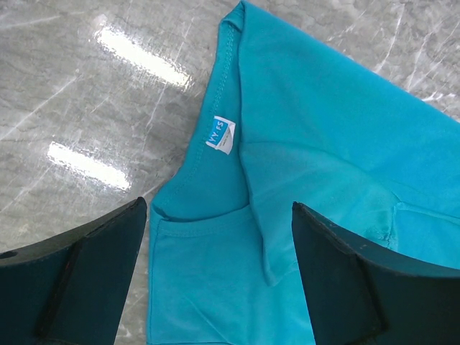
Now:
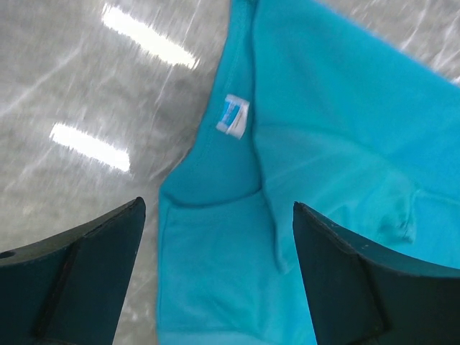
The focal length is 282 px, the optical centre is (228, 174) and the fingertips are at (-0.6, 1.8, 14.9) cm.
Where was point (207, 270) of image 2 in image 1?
[197, 283]
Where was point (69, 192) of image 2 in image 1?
[64, 211]
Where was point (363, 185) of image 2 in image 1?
[346, 199]
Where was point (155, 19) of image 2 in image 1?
[146, 47]
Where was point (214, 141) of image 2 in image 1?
[203, 158]
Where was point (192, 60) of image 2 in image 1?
[182, 84]
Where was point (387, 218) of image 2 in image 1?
[370, 231]
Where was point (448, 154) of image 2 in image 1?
[426, 169]
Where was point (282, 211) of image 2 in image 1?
[270, 225]
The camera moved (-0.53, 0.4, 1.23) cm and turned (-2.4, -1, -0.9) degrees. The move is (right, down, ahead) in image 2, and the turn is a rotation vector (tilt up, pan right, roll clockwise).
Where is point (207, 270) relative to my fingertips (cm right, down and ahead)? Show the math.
In image 1: (197, 283)
Lens distortion: small
Without the rotation = (197, 283) rotated by (2.4, 1, 0.9) degrees = (201, 269)
Disparity in x = 201 - 207 = -6 px, too small to triangulate
Depth by eye: about 26.2 cm
Right of the camera = (x - centre x) * depth / focal length = (207 - 228) * 26.2 / 282 = -2.0 cm
Down from the camera = (y - centre y) * depth / focal length = (270 - 174) * 26.2 / 282 = 8.9 cm
From the fingertips = (right, down, depth) - fingertips = (-2.0, 8.9, 26.2) - (-0.6, 1.8, 14.9) = (-1.4, 7.1, 11.3) cm
Between the fingers? no
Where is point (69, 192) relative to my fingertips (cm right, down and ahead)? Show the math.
In image 1: (64, 211)
Lens distortion: small
Without the rotation = (64, 211) rotated by (2.4, 1, 0.9) degrees = (71, 196)
Disparity in y = 196 - 192 = 4 px, too small to triangulate
Depth by eye: about 21.6 cm
Right of the camera = (x - centre x) * depth / focal length = (69 - 228) * 21.6 / 282 = -12.2 cm
Down from the camera = (y - centre y) * depth / focal length = (192 - 174) * 21.6 / 282 = 1.4 cm
From the fingertips = (right, down, depth) - fingertips = (-12.2, 1.4, 21.6) - (-0.6, 1.8, 14.9) = (-11.6, -0.4, 6.7) cm
Between the fingers? no
